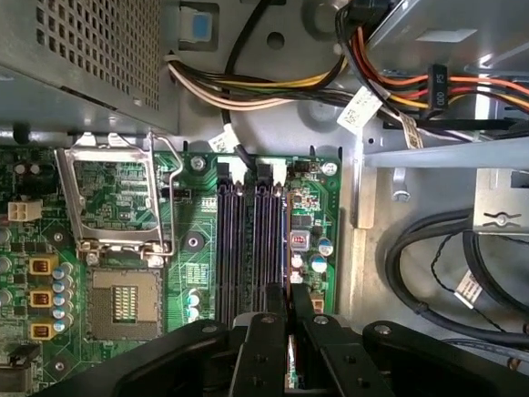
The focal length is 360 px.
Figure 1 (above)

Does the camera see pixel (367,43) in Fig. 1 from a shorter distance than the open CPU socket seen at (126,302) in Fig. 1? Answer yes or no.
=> yes
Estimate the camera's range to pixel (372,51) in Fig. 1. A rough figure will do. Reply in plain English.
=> It's roughly 16 cm from the lens.
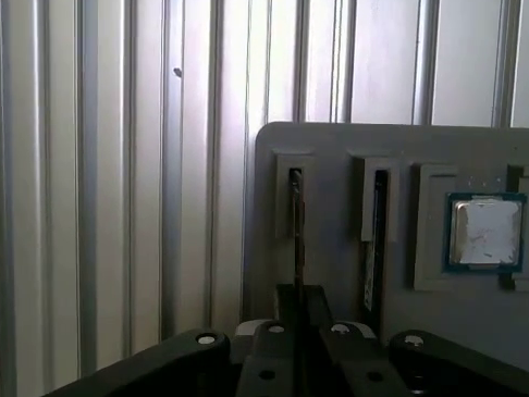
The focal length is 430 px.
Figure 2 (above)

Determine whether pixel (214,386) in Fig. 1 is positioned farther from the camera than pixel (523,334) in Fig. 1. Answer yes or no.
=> no
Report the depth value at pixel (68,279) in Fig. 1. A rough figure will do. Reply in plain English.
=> That's 20 cm.
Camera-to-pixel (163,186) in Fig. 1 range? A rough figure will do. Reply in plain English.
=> 19 cm.
